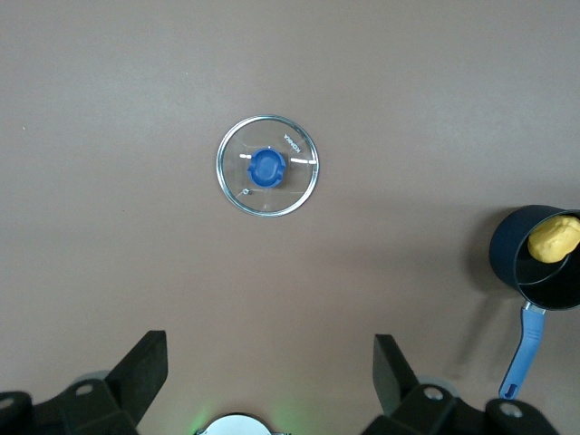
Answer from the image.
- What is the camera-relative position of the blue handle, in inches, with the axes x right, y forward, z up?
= (15.9, 23.0, -6.2)
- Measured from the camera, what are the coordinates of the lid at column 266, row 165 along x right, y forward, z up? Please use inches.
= (-1.5, 21.0, 3.3)
